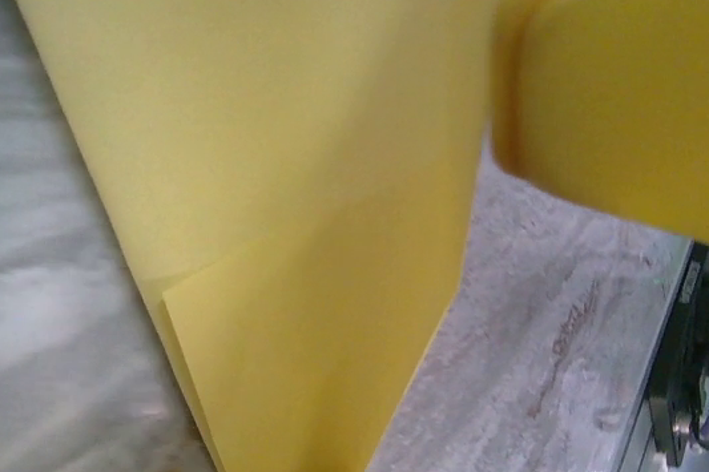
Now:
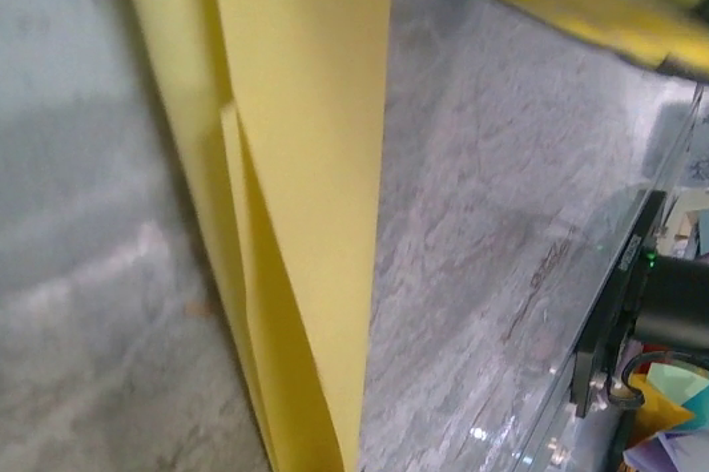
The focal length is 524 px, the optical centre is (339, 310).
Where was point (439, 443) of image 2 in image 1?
out of view
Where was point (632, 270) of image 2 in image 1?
[696, 301]
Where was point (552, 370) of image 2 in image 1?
[616, 426]
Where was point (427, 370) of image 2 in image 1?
[436, 467]
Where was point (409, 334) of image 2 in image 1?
[402, 441]
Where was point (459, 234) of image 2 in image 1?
[440, 335]
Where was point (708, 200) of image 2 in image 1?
out of view
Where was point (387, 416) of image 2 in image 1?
out of view
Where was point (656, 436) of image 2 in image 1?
out of view
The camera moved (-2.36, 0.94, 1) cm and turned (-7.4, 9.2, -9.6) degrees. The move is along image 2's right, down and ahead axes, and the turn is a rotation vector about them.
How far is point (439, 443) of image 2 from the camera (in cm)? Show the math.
Same point in image 1: out of view, so can't triangulate
Depth ≈ 14.6 cm
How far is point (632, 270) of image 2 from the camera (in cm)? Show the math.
Same point in image 1: (696, 301)
Lens distortion: small
With the camera's turn undone = (696, 301) rotated by (7.4, -9.2, 9.6) degrees = (588, 285)
Parallax in x = 588 - 632 = -44 px
Pixels from centre = 588 - 339 = 249 px
Depth = (focal length · move right - pixels from centre · move ahead) / parallax = (524 · (-2.36) - 249 · 1) / (-44) = (-1236.64 - 249) / (-44) = -1485.64 / (-44) = 33.8 cm
